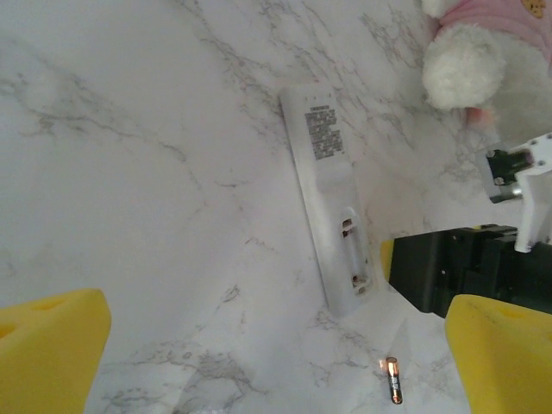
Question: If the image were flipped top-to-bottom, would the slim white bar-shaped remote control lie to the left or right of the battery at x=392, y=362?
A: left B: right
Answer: A

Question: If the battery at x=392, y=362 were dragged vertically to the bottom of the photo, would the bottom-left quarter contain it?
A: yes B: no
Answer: B

